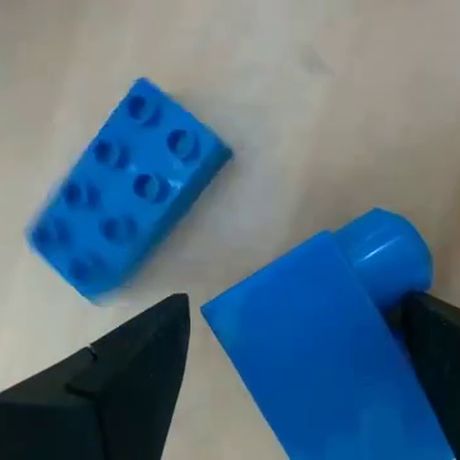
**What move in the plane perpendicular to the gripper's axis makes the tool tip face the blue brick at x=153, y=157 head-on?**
It needs 1.6 inches to the left and 1.4 inches up.

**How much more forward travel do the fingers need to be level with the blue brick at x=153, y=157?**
About 0.9 inches along the axis.

